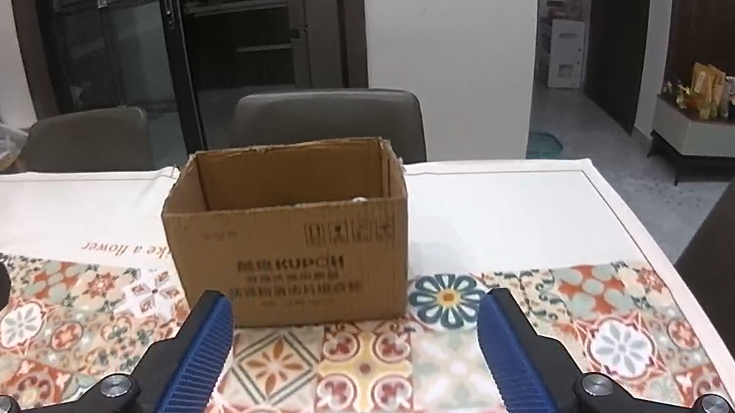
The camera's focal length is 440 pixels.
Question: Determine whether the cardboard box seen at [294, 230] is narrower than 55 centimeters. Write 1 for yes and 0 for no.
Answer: 1

